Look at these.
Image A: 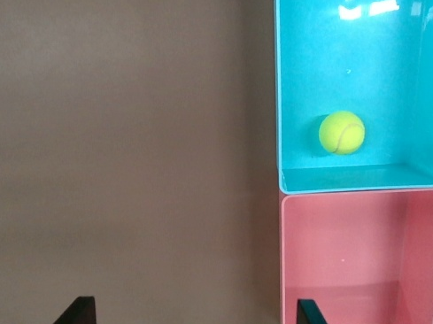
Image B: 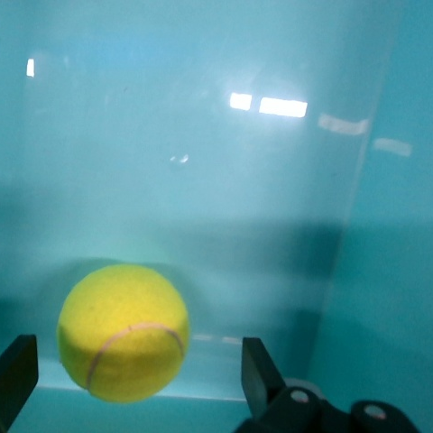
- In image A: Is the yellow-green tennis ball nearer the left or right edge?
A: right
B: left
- A
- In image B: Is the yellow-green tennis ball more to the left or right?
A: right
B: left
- B
